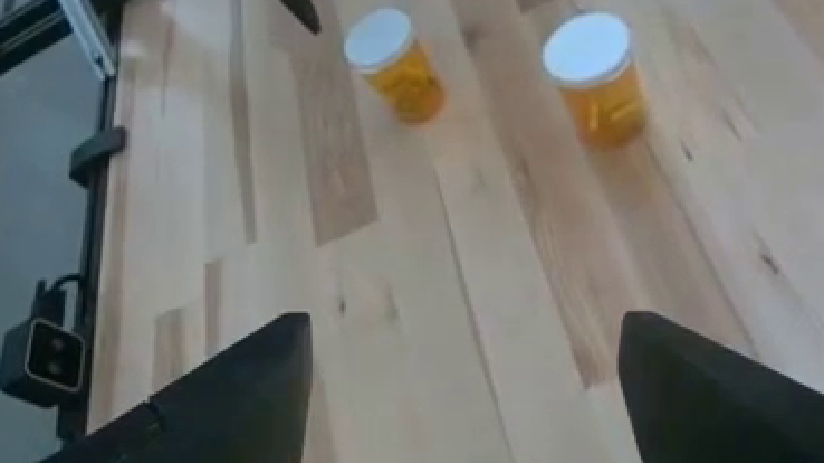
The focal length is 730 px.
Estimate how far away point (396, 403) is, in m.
0.390
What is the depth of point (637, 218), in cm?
38.3
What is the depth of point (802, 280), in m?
0.333
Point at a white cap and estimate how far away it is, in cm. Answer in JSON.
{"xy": [590, 43], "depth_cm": 37.1}
